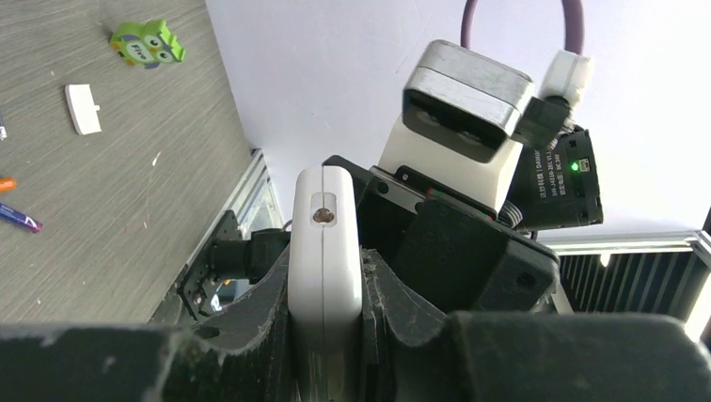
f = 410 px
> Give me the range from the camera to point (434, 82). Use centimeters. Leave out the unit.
15.0
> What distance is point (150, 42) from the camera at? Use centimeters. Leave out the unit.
44.7
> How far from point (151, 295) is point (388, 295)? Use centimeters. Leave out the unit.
48.6
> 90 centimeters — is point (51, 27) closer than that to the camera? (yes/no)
Yes
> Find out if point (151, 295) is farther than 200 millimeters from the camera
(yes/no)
Yes
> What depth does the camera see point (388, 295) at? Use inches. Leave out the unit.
3.9
